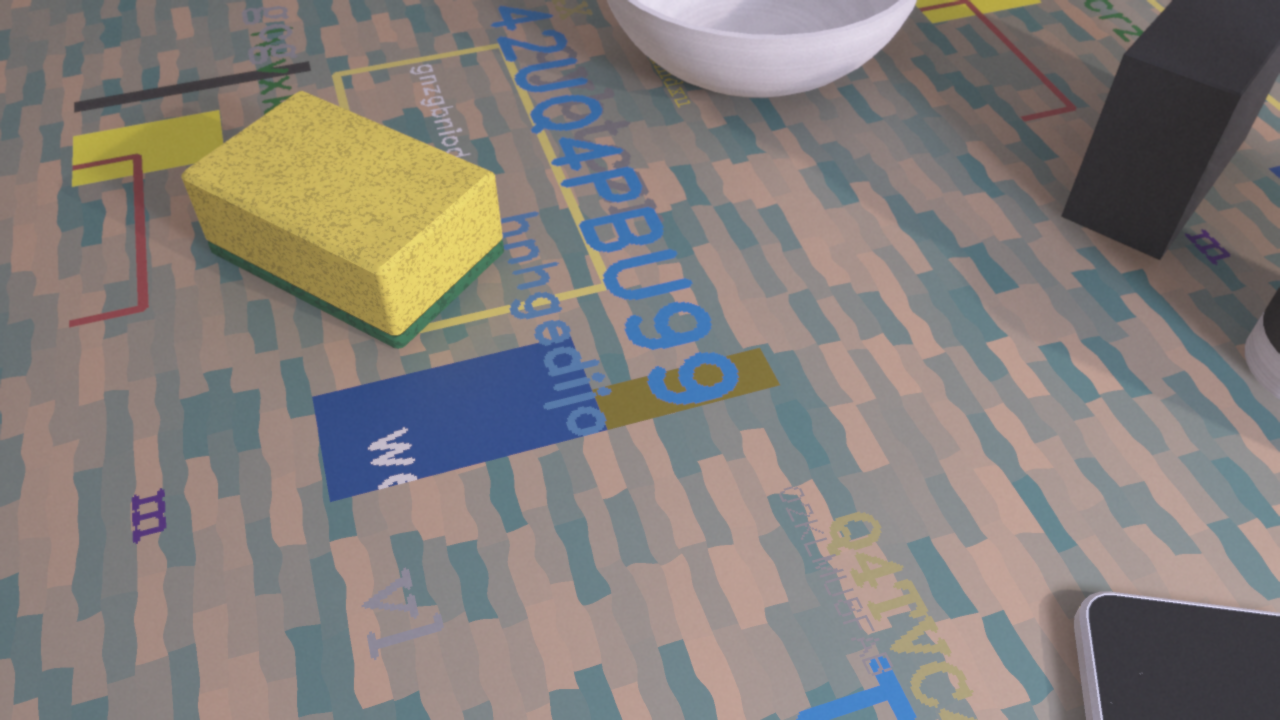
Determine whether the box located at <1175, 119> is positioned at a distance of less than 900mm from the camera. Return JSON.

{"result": true}

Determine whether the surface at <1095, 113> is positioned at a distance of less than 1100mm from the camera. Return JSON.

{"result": true}

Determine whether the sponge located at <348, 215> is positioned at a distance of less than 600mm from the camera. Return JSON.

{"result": true}

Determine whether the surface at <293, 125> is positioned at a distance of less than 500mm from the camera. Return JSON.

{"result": true}

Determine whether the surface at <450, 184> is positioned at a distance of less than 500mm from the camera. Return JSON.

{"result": true}

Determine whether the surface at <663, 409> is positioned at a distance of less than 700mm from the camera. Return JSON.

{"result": true}

